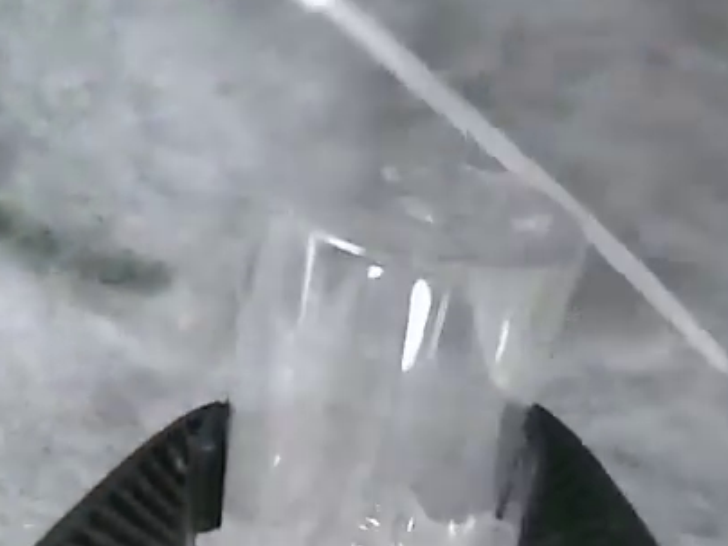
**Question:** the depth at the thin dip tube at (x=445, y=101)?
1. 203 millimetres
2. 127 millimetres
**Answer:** 2.

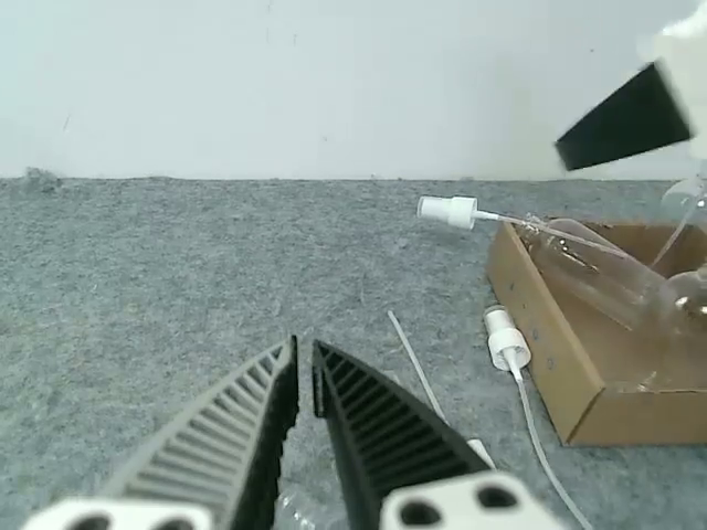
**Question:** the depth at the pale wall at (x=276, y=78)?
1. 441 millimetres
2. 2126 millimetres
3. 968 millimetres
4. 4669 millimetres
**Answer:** 1.

